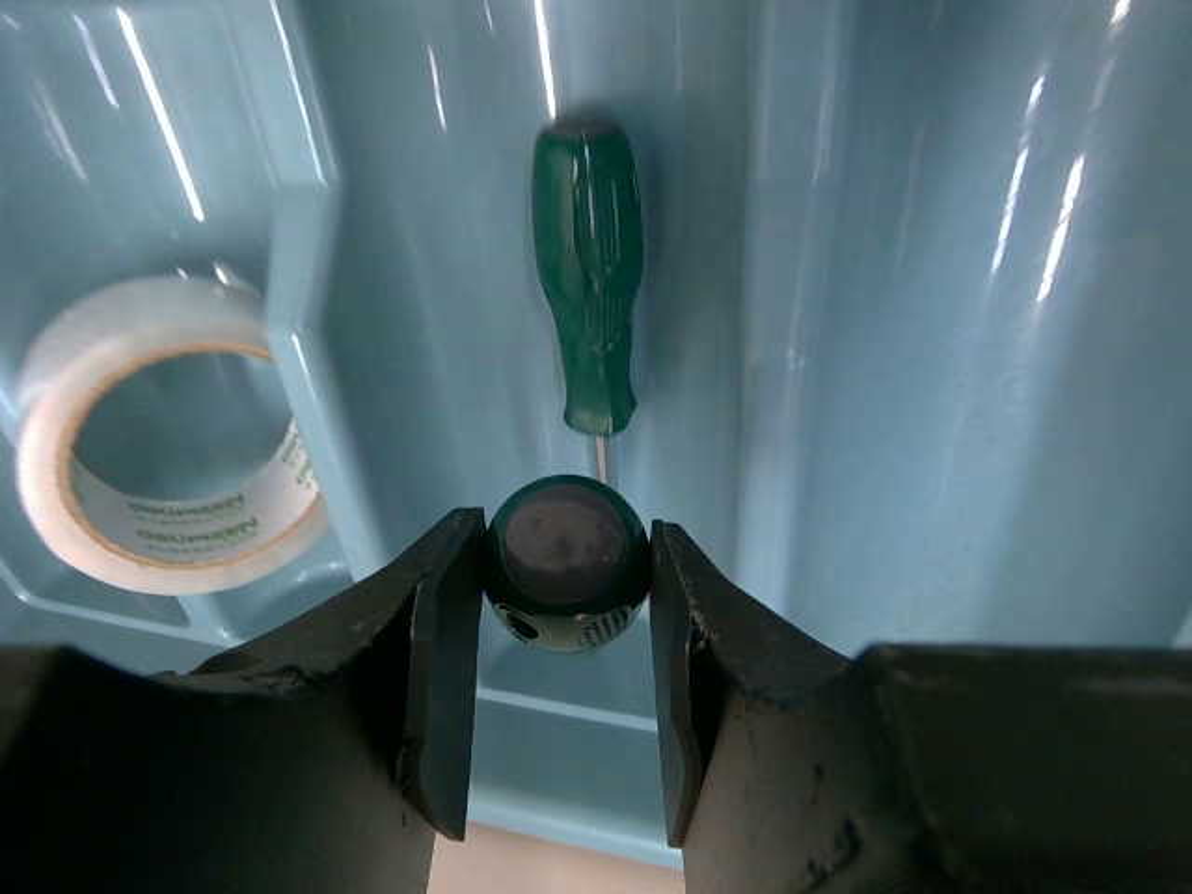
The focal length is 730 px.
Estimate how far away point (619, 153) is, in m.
0.186
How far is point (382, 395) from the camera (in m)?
0.212
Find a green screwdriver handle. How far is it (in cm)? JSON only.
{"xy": [585, 177], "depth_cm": 18.7}
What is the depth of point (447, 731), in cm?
10.4
